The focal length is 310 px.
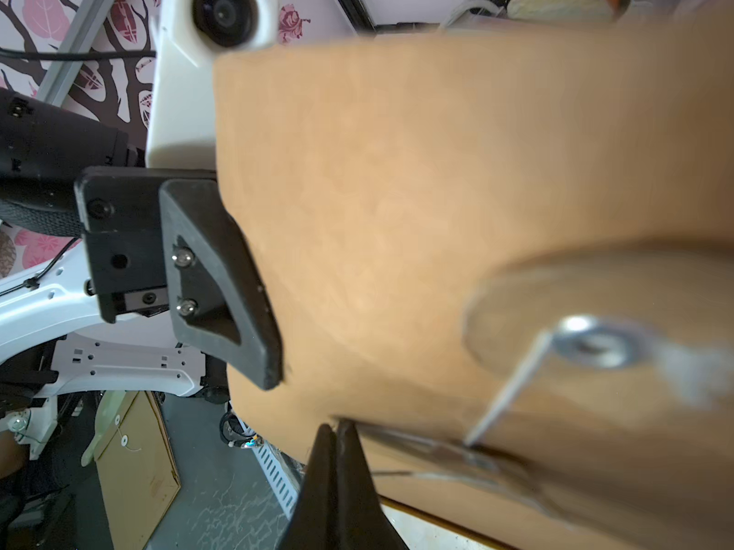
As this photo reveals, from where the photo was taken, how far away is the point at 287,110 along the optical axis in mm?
54

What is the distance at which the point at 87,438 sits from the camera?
2.971 feet

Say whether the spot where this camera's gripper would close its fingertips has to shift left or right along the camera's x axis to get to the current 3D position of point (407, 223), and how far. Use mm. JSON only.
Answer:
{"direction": "right", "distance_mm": 16}

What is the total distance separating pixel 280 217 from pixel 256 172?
0.012 m

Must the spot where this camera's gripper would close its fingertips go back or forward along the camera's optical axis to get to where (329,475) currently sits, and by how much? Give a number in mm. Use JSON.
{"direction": "back", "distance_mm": 26}

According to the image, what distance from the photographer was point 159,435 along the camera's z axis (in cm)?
70.4

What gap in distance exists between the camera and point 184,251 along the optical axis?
112 millimetres

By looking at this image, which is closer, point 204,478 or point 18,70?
point 18,70

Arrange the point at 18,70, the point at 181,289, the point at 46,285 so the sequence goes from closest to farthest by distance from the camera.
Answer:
1. the point at 181,289
2. the point at 46,285
3. the point at 18,70

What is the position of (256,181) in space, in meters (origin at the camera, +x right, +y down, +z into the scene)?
(-0.026, -0.020, 0.069)

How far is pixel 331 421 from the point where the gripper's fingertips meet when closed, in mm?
9

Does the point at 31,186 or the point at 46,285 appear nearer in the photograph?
the point at 31,186

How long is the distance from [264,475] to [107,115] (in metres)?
0.677

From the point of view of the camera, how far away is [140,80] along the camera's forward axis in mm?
525

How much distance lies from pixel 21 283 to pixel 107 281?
197mm

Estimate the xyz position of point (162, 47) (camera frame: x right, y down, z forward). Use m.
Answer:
(-0.070, -0.073, 0.097)

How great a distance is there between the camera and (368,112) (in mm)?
46

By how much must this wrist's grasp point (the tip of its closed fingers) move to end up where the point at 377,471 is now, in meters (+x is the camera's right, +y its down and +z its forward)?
(0.013, 0.023, 0.027)

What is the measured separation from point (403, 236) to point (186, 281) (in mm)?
103

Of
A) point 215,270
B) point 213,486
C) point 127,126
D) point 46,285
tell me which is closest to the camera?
point 215,270

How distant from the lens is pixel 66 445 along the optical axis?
3.140 feet

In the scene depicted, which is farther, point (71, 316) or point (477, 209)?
point (71, 316)

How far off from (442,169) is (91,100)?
72.5 centimetres

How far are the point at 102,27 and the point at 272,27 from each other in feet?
2.080

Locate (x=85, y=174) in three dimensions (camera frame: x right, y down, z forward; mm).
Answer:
(-116, -38, 113)

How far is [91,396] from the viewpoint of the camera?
3.187 ft

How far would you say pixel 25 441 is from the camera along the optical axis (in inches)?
37.57
